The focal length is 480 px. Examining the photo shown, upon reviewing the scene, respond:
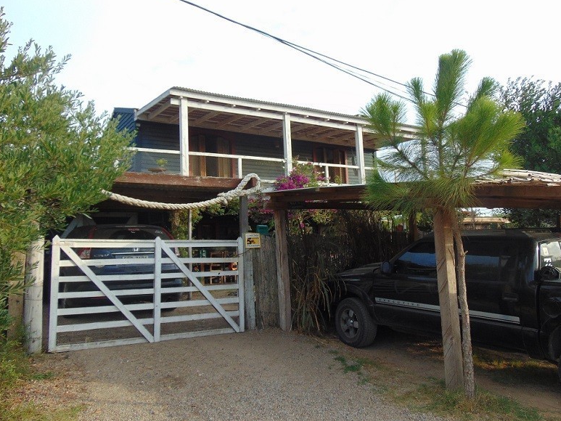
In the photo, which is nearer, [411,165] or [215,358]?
[411,165]

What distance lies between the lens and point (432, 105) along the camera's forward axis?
14.8 feet

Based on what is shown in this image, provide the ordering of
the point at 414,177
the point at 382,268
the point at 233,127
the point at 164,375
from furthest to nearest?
the point at 233,127 > the point at 382,268 > the point at 164,375 > the point at 414,177

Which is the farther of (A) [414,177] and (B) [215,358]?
(B) [215,358]

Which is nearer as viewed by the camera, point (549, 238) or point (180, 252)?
point (549, 238)

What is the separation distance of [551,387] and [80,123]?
5633 mm

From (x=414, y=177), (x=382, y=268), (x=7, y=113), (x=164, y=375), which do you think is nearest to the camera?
(x=7, y=113)

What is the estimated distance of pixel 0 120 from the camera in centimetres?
380

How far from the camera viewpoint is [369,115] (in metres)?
4.78

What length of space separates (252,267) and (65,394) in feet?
11.8

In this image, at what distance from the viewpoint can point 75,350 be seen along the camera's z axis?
6495mm

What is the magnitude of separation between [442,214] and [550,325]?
1555 mm

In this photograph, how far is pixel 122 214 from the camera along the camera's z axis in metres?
13.8

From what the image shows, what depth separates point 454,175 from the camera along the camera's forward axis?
4.49m

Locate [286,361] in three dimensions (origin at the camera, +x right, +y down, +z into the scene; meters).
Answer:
(0.08, 1.95, 6.24)

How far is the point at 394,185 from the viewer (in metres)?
4.75

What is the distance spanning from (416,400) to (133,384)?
3.02 m

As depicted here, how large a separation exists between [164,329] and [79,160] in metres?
4.48

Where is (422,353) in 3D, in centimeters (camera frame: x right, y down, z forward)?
(200, 200, 679)

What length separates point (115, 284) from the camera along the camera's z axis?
8.39 meters

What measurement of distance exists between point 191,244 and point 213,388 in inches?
105

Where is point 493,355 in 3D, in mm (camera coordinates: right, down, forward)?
(2893, 1970, 6574)

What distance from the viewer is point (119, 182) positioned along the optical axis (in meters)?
9.76
